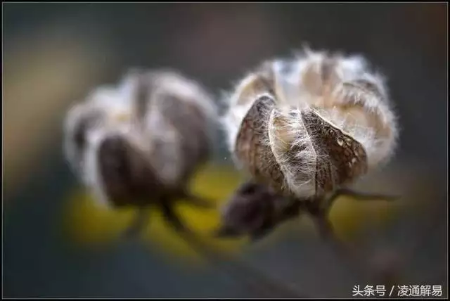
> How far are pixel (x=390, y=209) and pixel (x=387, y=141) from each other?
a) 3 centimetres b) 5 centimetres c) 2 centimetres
b
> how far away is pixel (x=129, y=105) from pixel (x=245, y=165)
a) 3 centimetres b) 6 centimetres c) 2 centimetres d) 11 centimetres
a
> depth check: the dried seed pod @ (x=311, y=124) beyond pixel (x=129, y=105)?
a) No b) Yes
a
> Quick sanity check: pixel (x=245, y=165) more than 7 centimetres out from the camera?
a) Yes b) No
a
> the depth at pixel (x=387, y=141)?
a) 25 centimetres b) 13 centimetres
b
